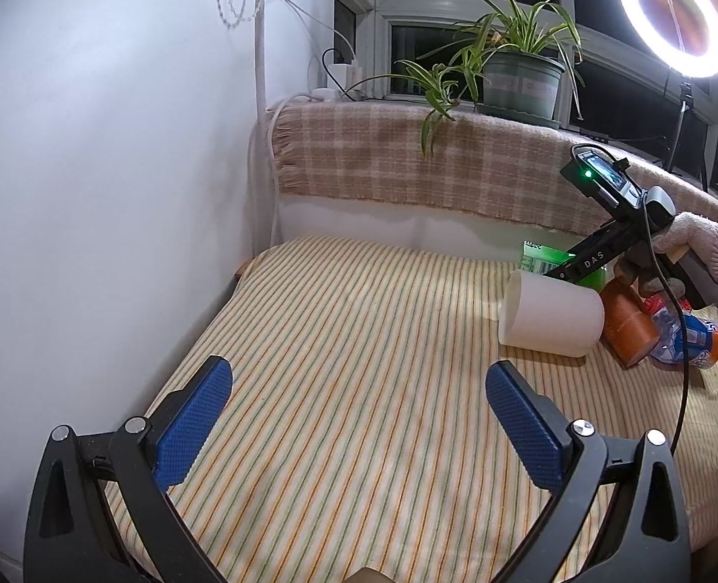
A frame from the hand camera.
can see the white wall: yes
farther target (the spot at pixel (479, 214), the white cup): the spot at pixel (479, 214)
camera range to the spot at pixel (285, 468): 0.177 m
camera-nearest of the spot at pixel (416, 323) and the spot at pixel (396, 156): the spot at pixel (416, 323)
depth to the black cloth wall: not in frame
